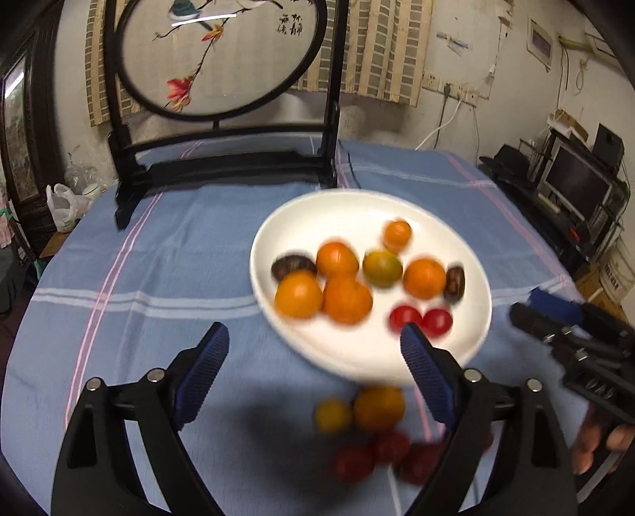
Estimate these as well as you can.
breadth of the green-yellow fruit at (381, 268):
4.0 centimeters
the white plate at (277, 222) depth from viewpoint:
26.4 centimeters
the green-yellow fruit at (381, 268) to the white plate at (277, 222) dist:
12.2 centimeters
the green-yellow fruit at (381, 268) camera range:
22.2 centimeters
